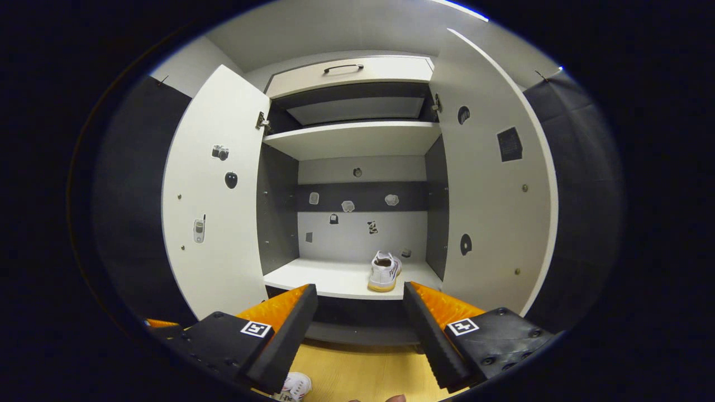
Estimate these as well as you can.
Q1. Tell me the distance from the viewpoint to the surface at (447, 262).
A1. 0.340 m

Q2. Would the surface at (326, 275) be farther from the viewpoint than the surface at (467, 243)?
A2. yes

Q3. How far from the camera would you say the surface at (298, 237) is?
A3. 0.681 m

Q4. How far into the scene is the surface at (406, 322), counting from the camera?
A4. 0.444 m

